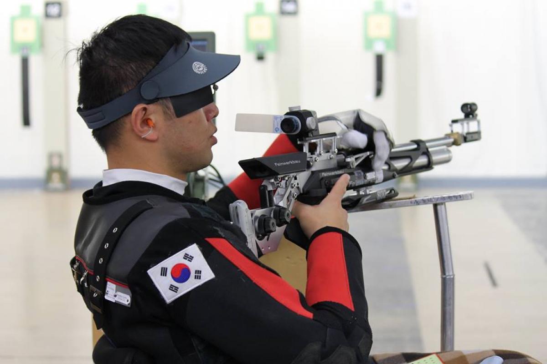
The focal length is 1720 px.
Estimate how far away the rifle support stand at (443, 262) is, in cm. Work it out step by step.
Edge pixels: (445, 193), (445, 352)
True span ≈ 31.3 cm
Apparent span = 352 - 193 = 159 px
Depth = focal length * true span / apparent span = 1720 * 31.3 / 159 = 338.6 cm
